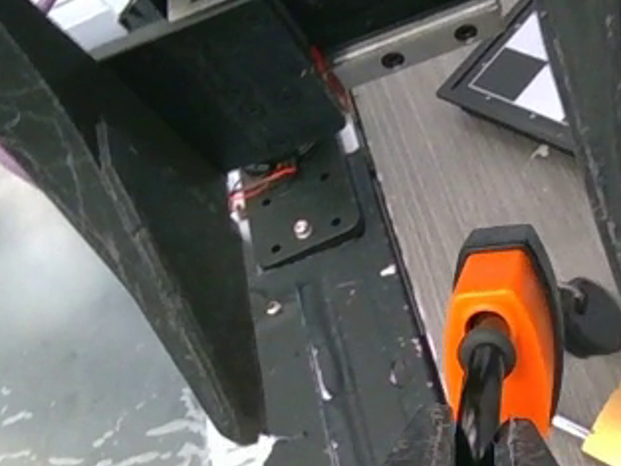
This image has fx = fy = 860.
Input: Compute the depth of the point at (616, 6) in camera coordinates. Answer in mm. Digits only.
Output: 154
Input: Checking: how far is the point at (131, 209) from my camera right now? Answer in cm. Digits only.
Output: 18.8
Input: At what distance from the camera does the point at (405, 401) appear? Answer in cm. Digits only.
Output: 43.9
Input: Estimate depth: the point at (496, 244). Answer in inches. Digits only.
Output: 7.2
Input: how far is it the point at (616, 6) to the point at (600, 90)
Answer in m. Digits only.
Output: 0.015
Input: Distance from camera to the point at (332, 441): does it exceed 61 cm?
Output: No.
